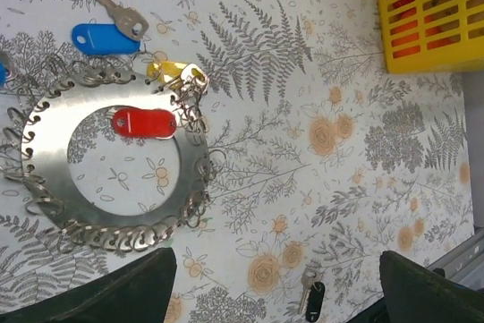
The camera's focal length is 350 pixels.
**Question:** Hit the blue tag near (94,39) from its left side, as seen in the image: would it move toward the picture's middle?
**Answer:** Yes.

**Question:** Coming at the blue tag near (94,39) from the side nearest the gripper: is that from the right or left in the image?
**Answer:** Right.

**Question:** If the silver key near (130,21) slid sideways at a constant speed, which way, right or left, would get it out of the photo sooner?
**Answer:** Left.

